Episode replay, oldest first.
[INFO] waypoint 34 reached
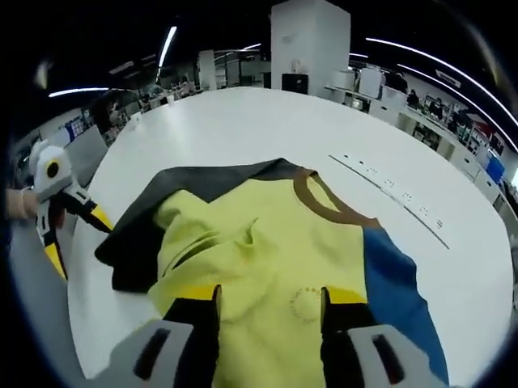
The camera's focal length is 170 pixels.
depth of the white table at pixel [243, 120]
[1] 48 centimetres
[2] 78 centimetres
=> 1
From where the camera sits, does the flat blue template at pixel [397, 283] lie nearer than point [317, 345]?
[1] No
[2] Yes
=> 1
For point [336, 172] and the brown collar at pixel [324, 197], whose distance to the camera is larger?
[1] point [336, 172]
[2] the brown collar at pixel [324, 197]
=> 1
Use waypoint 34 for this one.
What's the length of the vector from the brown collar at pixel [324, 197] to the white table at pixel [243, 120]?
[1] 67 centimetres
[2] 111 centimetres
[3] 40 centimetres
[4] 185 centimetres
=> 3
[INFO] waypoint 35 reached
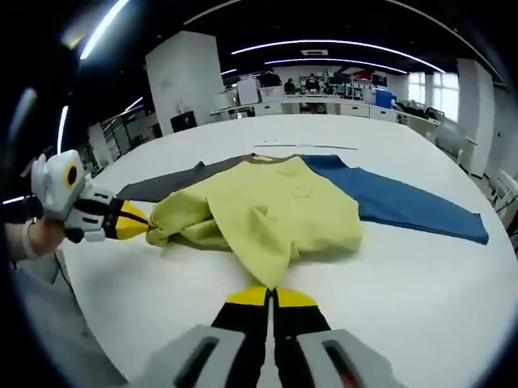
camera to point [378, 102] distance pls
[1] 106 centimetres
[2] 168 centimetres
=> 2
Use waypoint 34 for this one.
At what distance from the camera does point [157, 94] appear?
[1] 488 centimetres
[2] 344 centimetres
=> 2
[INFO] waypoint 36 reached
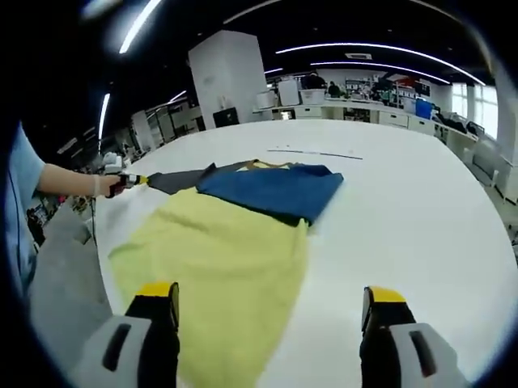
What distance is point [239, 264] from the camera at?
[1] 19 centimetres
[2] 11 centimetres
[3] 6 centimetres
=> 1
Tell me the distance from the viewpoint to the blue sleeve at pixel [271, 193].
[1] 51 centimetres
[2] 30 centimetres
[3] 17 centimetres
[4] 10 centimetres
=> 2
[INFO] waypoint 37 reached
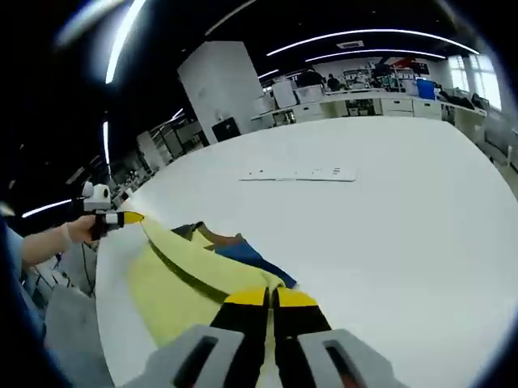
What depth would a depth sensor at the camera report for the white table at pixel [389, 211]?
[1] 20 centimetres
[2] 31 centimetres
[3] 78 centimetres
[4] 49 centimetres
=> 1
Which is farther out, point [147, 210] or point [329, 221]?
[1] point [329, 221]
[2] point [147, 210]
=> 2
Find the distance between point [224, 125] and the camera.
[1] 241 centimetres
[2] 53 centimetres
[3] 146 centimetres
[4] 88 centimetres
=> 1
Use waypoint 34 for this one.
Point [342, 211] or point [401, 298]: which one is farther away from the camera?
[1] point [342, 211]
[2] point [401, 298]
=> 1
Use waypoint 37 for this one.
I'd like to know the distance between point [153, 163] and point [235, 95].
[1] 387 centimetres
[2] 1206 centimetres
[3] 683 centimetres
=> 1
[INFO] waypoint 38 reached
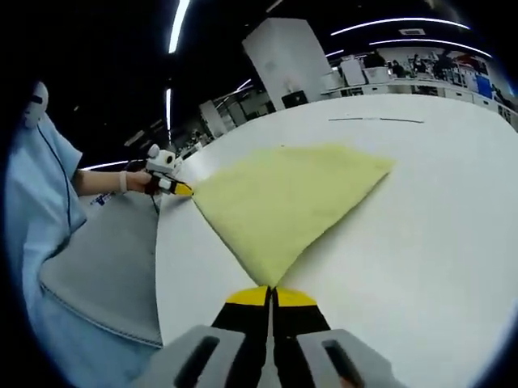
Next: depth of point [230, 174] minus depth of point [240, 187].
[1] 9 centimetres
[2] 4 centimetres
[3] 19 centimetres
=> 1
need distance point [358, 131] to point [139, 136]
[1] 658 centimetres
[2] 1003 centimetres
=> 1
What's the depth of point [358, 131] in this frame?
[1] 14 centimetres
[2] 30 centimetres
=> 2
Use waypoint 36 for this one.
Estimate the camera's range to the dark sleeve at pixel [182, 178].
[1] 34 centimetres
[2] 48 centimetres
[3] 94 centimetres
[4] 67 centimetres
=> 2
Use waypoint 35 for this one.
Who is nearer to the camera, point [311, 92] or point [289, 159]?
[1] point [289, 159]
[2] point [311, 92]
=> 1
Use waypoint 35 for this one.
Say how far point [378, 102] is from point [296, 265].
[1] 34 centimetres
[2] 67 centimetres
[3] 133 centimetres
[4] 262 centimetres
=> 4
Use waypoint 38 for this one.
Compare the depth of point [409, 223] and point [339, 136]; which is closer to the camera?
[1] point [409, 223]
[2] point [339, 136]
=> 1
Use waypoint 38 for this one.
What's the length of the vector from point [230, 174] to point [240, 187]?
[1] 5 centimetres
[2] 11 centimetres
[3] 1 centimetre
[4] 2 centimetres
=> 2
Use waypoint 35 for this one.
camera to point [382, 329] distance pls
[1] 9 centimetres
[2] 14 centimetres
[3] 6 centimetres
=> 1
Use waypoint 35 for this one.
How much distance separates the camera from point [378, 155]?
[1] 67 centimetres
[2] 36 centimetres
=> 2
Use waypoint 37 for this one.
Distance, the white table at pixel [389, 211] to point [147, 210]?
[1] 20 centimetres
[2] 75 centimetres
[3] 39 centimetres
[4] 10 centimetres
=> 2
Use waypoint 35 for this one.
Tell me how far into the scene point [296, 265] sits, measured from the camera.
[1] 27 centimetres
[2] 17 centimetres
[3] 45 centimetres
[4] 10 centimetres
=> 2
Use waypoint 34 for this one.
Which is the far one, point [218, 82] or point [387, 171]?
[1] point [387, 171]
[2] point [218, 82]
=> 2
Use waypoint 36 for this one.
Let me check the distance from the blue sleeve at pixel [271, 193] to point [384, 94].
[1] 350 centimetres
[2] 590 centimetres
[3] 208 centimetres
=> 2
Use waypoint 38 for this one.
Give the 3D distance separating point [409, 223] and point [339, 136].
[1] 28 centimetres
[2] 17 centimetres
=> 1
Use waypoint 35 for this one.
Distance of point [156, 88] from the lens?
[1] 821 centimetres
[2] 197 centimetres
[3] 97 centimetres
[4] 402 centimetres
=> 2
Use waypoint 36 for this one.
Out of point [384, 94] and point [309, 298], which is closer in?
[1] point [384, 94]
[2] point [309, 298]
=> 2
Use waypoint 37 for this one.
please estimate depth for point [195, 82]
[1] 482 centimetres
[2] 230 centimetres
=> 2
